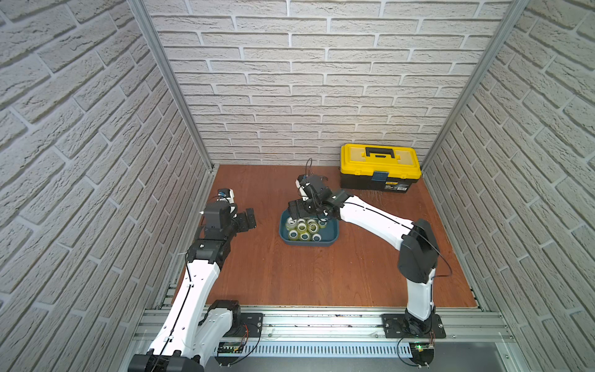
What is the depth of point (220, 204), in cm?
60.3
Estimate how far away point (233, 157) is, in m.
1.228
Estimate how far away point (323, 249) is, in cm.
93.9
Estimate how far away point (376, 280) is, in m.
0.857
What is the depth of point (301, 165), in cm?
125.3
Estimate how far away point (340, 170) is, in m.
1.041
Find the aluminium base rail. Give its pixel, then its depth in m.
(343, 327), 0.769 m
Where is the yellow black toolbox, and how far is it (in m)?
(393, 168), 1.004 m
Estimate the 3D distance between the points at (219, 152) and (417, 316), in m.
1.114
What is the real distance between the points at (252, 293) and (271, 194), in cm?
46.3
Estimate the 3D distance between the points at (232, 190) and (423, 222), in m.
0.546
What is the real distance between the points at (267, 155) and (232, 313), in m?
0.785
